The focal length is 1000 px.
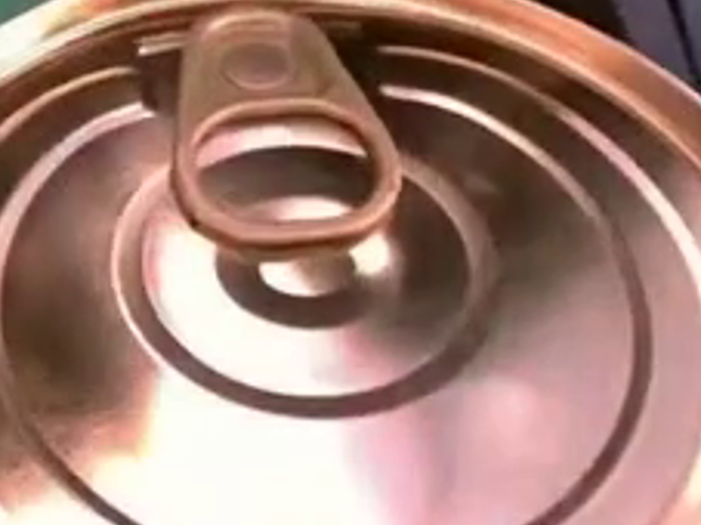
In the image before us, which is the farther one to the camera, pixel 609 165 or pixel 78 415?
pixel 609 165

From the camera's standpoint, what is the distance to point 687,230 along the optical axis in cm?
9.3

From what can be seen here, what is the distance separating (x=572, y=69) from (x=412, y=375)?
0.04 m

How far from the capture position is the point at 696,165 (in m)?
0.10

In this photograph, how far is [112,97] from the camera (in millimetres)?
94

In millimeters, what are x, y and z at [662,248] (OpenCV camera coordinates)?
(26, -1, 92)

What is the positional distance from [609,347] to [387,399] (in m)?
0.02

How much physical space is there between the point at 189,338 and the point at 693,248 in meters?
0.04

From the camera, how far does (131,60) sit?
0.10m

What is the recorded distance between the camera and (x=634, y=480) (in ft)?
0.26

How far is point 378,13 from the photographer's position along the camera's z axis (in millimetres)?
103

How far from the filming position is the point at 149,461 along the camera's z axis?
0.07m

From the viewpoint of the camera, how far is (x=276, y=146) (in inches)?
3.59

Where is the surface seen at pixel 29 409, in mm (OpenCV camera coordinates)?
(-25, 11, 74)

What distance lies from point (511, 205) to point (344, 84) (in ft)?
0.06

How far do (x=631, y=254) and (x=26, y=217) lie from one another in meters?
0.05

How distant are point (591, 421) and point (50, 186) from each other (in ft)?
0.16

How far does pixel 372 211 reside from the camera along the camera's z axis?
86 millimetres

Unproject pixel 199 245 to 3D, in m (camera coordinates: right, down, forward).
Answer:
(-0.013, -0.001, 0.085)
